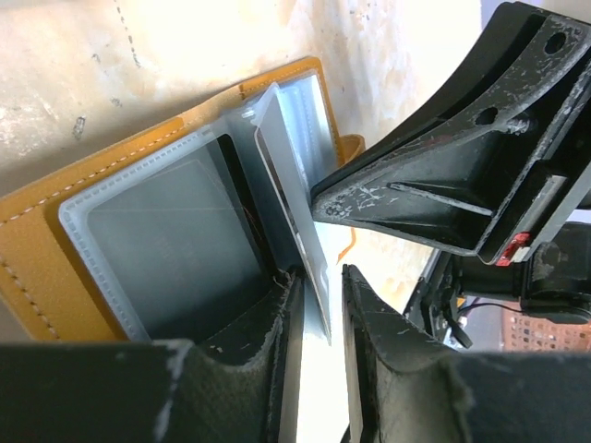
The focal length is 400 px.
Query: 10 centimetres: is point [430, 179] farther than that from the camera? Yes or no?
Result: yes
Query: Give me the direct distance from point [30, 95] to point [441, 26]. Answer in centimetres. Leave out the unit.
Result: 35
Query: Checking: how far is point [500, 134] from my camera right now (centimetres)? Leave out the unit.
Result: 16
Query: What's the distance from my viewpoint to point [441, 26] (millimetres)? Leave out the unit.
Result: 350
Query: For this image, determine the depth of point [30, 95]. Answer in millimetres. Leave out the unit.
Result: 97
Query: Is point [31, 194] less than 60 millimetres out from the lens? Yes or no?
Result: no
